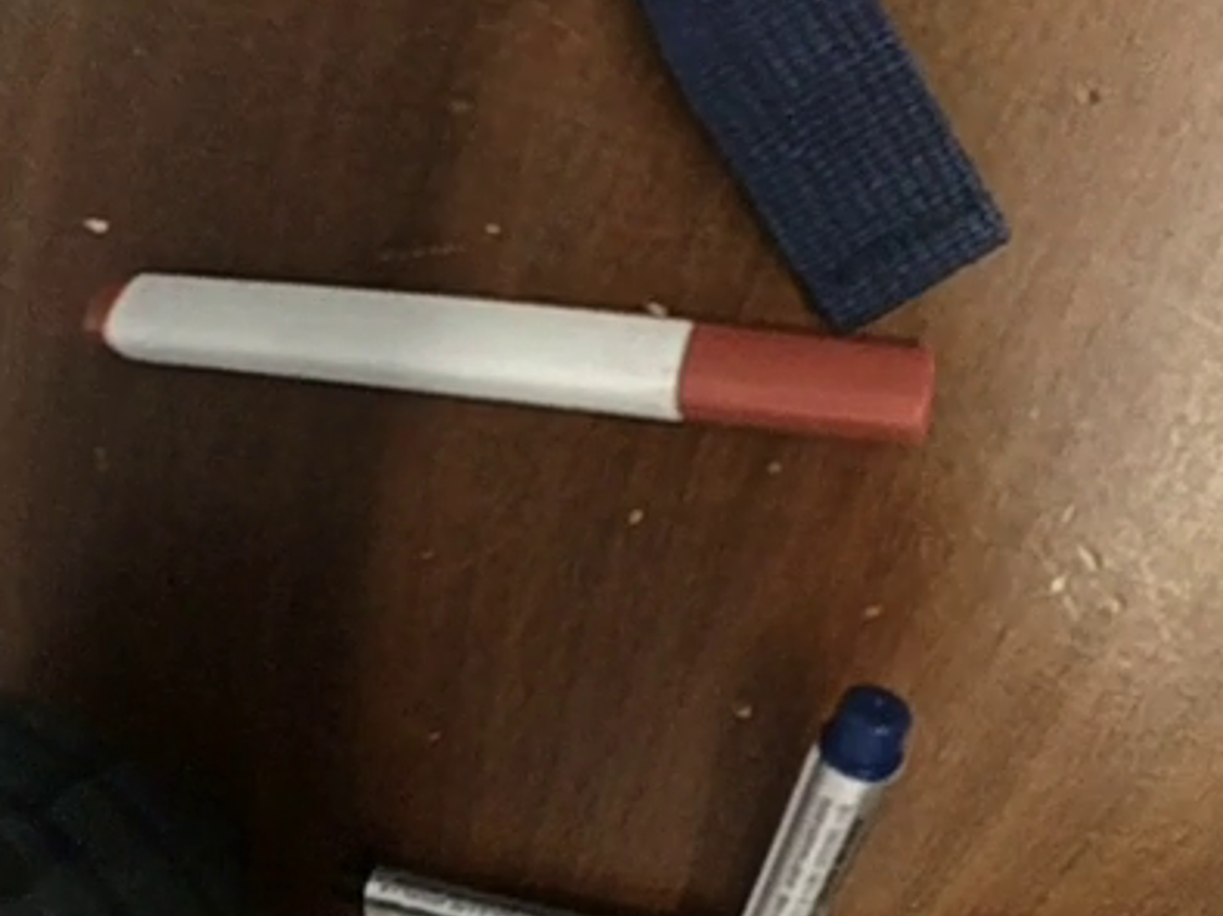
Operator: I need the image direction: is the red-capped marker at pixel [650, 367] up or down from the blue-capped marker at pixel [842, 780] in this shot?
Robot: up
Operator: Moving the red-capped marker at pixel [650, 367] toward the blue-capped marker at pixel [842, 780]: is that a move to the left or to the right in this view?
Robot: right
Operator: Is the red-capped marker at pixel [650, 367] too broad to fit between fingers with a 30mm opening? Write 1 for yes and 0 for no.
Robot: 0
